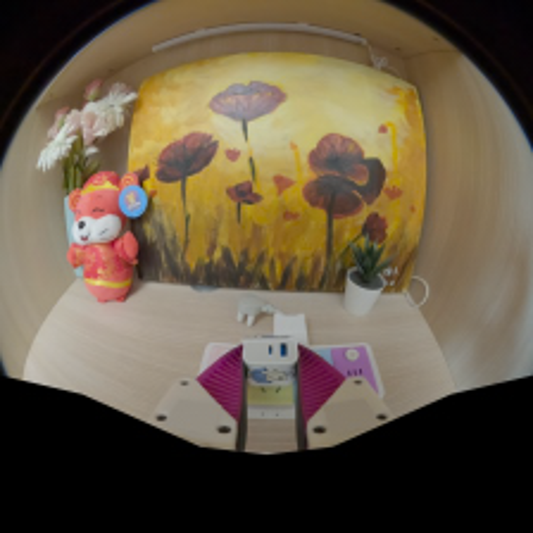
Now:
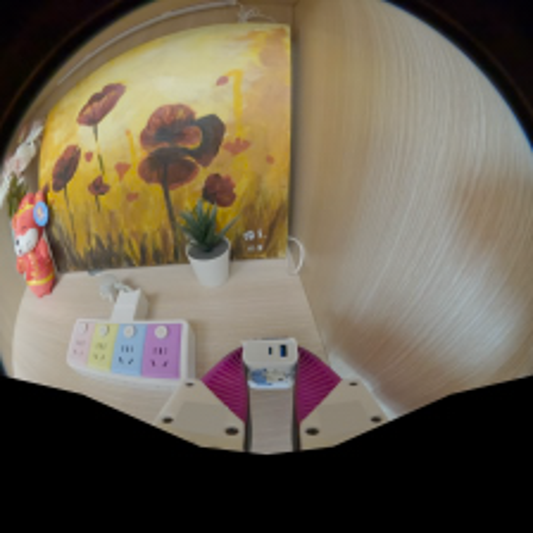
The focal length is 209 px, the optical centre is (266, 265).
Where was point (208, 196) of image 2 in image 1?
[365, 231]
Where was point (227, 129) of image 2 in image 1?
[387, 176]
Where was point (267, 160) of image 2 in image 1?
[411, 209]
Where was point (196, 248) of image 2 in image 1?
[359, 278]
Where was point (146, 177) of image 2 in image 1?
[311, 199]
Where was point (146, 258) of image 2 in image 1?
[287, 282]
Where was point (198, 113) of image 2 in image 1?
[366, 153]
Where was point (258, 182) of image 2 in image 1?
[403, 226]
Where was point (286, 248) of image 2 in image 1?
[408, 285]
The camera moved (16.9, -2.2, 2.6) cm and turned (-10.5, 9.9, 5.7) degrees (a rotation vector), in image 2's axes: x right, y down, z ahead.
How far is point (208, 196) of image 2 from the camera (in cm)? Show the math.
Match in image 1: (365, 231)
Lens distortion: too large to triangulate
Depth by eye: about 26.2 cm
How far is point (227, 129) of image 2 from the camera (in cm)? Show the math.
Match in image 1: (387, 176)
Lens distortion: too large to triangulate
Depth by eye: about 21.8 cm
